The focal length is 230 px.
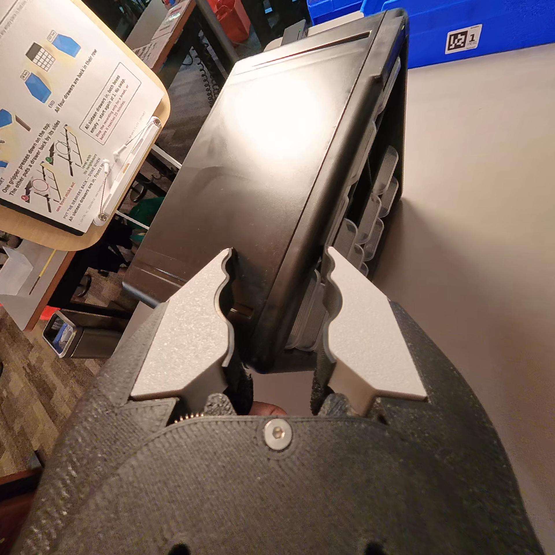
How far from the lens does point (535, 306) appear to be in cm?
24.0

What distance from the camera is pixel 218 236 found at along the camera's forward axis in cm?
16.3

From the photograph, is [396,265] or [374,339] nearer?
[374,339]

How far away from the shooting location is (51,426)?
191.4 centimetres

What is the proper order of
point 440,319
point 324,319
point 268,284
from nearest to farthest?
point 268,284
point 324,319
point 440,319

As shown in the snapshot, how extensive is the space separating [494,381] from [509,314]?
72mm

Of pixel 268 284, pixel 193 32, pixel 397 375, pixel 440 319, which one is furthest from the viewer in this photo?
pixel 193 32

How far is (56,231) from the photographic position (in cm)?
36.0

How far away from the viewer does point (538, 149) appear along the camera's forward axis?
28.4 cm

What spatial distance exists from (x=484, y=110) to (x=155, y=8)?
100.98 inches

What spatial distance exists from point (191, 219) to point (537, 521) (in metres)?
0.383

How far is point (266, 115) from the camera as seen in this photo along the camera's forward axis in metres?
0.186

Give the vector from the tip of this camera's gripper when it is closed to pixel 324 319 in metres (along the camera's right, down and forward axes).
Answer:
(0.040, 0.052, 0.048)

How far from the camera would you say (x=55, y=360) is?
2198 millimetres

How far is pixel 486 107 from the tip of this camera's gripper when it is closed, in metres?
0.408

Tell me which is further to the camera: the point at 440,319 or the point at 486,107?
the point at 486,107

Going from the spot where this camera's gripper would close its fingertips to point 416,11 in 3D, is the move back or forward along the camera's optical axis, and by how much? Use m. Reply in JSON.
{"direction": "forward", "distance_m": 0.180}

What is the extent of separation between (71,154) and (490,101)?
2.012 ft

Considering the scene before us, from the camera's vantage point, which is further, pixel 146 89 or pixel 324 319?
pixel 146 89

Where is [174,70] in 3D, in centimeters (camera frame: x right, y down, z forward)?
(-67.2, -135.5, 152.3)

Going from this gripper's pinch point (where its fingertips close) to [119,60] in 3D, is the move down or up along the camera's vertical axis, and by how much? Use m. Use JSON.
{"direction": "up", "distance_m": 0.325}

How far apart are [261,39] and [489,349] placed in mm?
2786

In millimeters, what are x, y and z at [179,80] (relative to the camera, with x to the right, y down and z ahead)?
(-1264, -2549, 3009)

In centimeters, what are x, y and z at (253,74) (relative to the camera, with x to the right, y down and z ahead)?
(-2.2, -18.7, 21.5)

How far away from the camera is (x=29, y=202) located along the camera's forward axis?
330 millimetres

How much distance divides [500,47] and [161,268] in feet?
1.798

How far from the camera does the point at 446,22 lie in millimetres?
332
